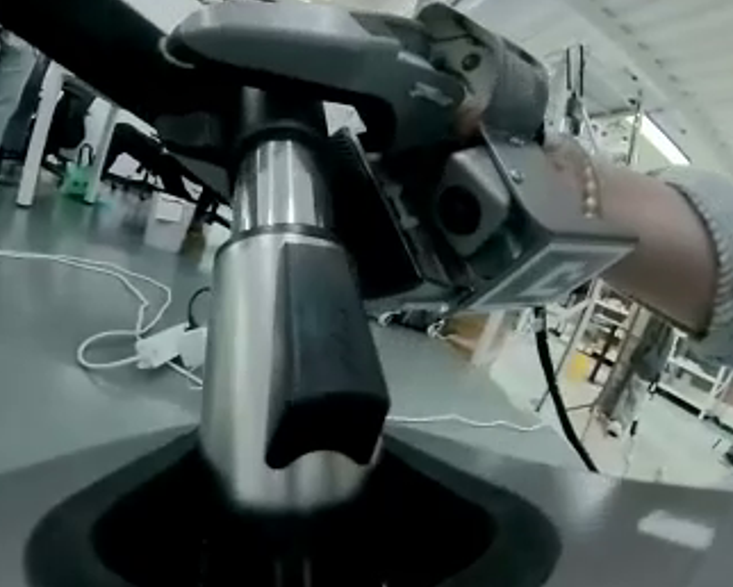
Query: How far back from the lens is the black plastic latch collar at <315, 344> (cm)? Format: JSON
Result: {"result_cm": 6.2}
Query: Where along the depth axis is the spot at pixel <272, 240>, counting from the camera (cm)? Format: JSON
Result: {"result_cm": 7.5}
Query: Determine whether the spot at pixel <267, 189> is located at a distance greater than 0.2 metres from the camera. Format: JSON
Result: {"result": false}
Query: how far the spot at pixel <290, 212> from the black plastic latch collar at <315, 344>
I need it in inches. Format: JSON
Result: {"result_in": 1.4}
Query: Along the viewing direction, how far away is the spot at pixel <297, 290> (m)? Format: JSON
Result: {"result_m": 0.068}
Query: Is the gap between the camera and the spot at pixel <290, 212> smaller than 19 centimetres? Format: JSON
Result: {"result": true}
